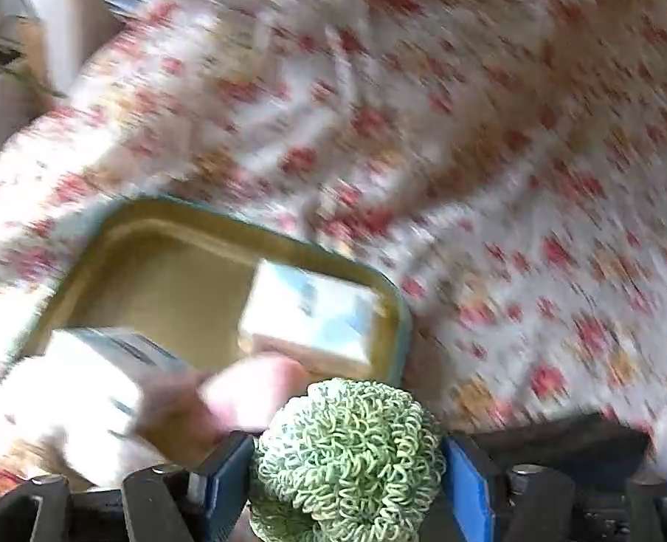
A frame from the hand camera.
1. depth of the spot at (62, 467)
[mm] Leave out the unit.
210
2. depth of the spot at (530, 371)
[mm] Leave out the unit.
352
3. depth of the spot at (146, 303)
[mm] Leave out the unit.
332
